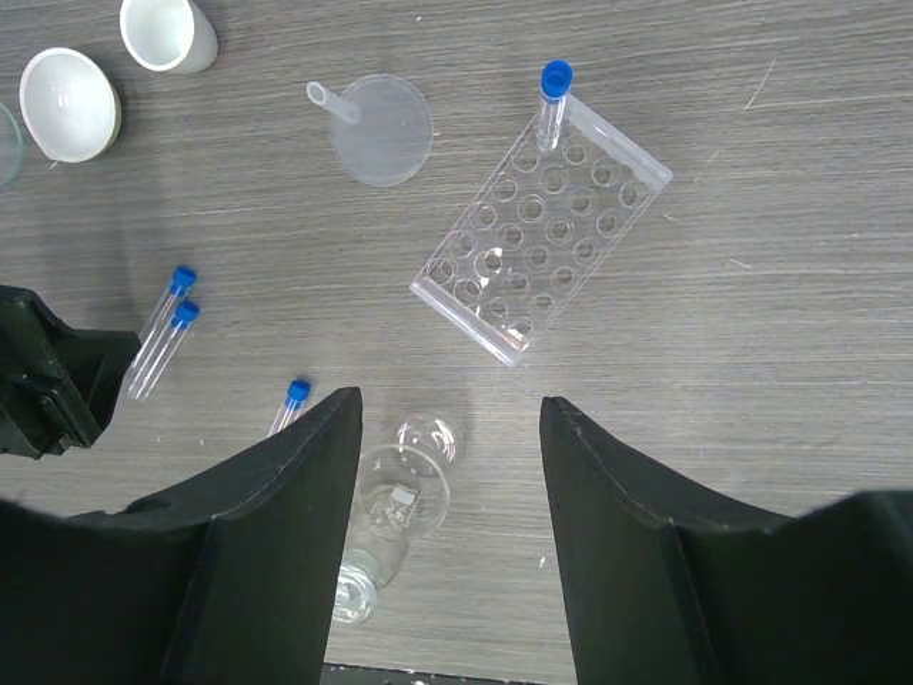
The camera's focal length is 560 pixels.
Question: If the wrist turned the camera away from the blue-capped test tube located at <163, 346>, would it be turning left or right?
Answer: right

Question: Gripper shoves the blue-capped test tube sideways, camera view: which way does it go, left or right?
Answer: left

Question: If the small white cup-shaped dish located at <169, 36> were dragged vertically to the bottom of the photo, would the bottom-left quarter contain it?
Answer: yes

